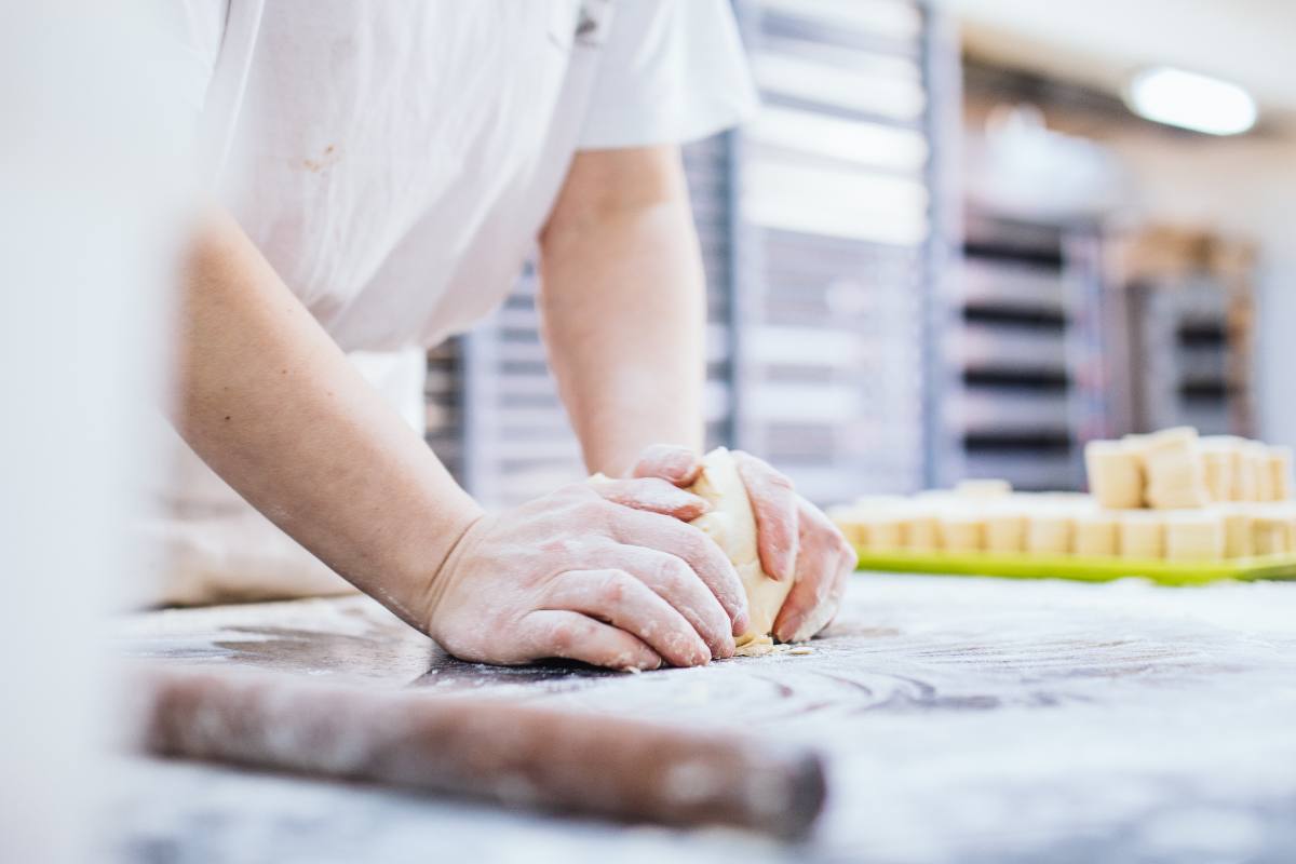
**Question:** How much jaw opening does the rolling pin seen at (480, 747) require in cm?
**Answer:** Roughly 3 cm.

